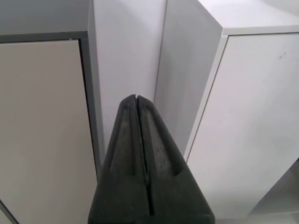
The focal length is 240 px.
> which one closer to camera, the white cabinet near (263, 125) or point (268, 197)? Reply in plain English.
The white cabinet near (263, 125) is closer to the camera.
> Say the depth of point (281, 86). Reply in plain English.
Roughly 435 mm from the viewpoint.
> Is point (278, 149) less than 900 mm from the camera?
Yes
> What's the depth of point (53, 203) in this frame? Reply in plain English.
It's about 616 mm away.
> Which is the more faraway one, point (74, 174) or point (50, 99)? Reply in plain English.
Point (74, 174) is deeper.
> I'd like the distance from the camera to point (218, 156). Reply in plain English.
Roughly 560 mm.
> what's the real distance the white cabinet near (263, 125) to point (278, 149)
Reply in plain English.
About 110 mm.
